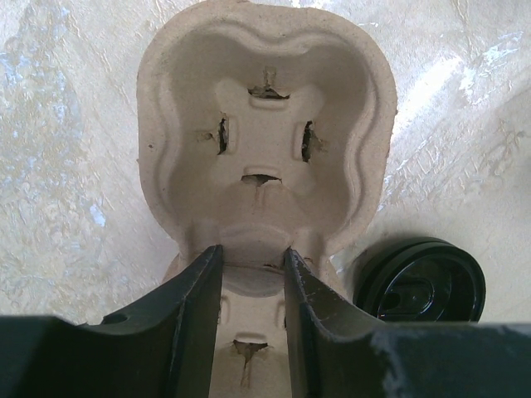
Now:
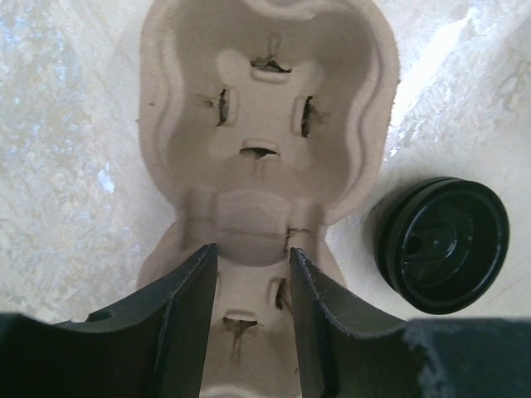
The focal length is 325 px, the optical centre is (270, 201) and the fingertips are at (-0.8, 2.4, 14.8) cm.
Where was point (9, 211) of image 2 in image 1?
[1, 237]
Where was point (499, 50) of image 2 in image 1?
[489, 120]
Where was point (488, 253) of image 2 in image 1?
[463, 313]
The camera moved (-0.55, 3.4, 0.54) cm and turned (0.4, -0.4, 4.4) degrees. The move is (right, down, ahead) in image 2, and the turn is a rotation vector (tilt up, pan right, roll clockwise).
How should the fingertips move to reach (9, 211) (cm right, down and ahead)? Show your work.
Match in image 1: (1, 237)
Lens distortion: small
Without the rotation = (1, 237) rotated by (-0.4, 0.4, -4.4) degrees = (8, 259)
Shift in y = 259 − 211 = 48 px
Pixels from centre = 259 − 201 = 58 px
Depth = (focal length × move down − pixels from centre × move ahead) / shift = (325 × 3.4 − 58 × 0.54) / 48 = (1105 − 31.32) / 48 = 1073.68 / 48 = 22.4 cm
Right of the camera ≈ -18.3 cm
Down from the camera ≈ 0.7 cm
From the fingertips = (right, down, depth) − fingertips = (-18.3, 0.7, 22.4) − (-0.8, 2.4, 14.8) = (-17.5, -1.7, 7.6) cm
Between the fingers? no
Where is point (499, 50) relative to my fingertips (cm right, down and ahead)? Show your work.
Match in image 1: (489, 120)
Lens distortion: small
Without the rotation = (489, 120) rotated by (-0.4, 0.4, -4.4) degrees = (485, 105)
Shift in y = 105 − 50 = 55 px
Pixels from centre = 105 − 201 = -96 px
Depth = (focal length × move down − pixels from centre × move ahead) / shift = (325 × 3.4 − (-96) × 0.54) / 55 = (1105 − (-51.84)) / 55 = 1156.84 / 55 = 21.0 cm
Right of the camera ≈ 15.1 cm
Down from the camera ≈ -9.9 cm
From the fingertips = (right, down, depth) − fingertips = (15.1, -9.9, 21.0) − (-0.8, 2.4, 14.8) = (15.9, -12.3, 6.2) cm
Between the fingers? no
